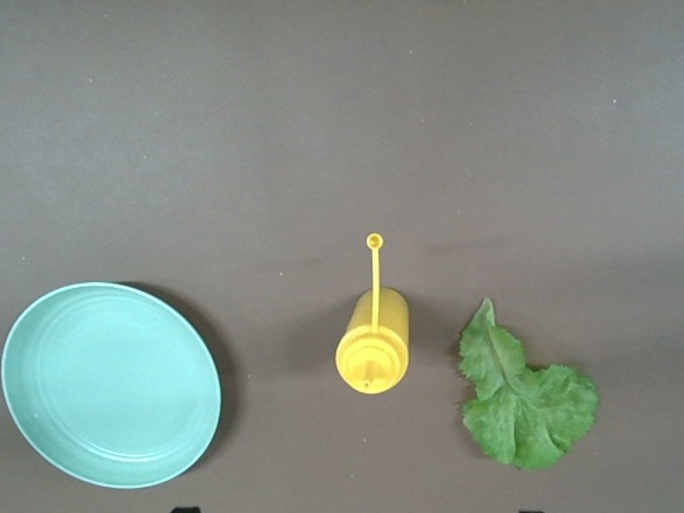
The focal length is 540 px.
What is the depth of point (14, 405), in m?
0.489
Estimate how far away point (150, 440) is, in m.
0.515
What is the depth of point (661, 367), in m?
0.494
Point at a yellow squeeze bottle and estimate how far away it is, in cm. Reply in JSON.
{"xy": [373, 349], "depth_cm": 33.9}
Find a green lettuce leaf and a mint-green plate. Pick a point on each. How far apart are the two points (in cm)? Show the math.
Green lettuce leaf: pixel (527, 416), depth ≈ 49.8 cm
Mint-green plate: pixel (110, 381), depth ≈ 50.1 cm
Gap across the image ≈ 39.0 cm
Depth gap = 50.1 - 49.8 = 0.3 cm
Distance = √(gap across the image² + depth gap²) = √(39.0² + 0.3²) = 39.0 cm
